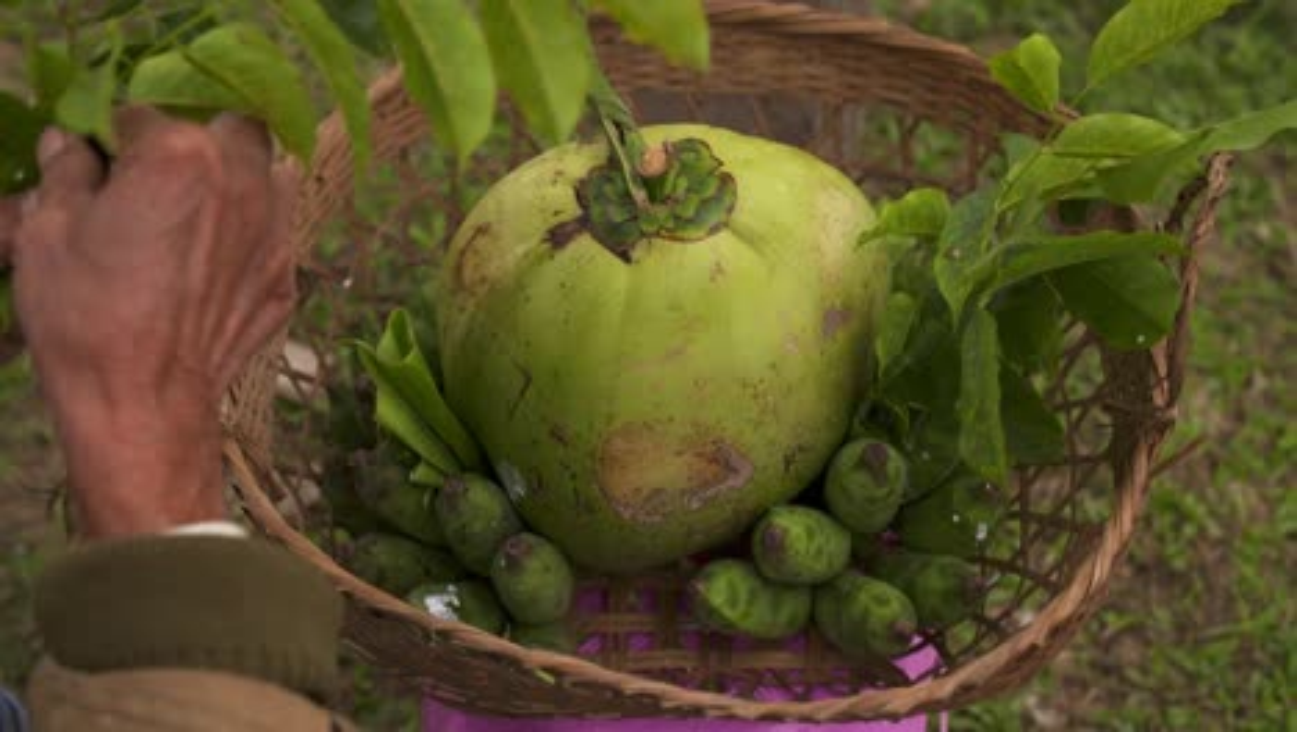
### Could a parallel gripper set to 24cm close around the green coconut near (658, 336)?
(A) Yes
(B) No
A

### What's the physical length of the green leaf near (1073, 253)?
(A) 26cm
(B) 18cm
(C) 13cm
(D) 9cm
D

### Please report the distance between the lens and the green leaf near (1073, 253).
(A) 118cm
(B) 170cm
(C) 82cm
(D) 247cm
A

